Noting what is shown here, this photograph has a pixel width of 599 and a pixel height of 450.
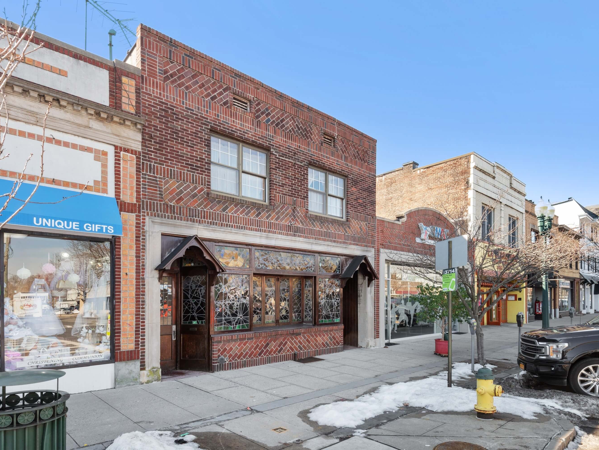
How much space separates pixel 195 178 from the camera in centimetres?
962

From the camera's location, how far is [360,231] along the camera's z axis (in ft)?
46.0

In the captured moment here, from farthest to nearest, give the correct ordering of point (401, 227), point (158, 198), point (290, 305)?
point (401, 227)
point (290, 305)
point (158, 198)

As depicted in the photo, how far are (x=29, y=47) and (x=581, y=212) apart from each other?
1751 inches

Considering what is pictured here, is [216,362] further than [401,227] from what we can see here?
No

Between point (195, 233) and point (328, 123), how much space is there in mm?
5903

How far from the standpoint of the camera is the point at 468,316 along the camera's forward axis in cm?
1226

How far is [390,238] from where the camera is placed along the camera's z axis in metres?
15.3

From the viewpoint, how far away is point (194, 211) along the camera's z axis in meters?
9.47

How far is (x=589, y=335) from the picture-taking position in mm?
8234

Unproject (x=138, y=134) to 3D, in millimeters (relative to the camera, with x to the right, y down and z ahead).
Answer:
(-3208, -1806, 8730)

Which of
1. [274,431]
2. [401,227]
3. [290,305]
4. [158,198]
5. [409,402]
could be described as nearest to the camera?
[274,431]

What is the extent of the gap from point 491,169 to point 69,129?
20.6 m

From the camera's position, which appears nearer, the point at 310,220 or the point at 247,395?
the point at 247,395

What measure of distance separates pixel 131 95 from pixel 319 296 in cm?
723

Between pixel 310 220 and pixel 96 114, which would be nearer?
pixel 96 114

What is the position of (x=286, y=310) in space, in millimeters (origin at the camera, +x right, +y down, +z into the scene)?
(-370, 2332, 11940)

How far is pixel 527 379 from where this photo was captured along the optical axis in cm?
945

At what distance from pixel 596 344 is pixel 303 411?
5.65 metres

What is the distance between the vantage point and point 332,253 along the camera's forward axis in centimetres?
1300

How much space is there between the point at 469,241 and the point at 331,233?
3809mm

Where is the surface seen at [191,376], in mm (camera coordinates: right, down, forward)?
(-2249, 3157, 9092)

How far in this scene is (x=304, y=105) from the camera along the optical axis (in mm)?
12523
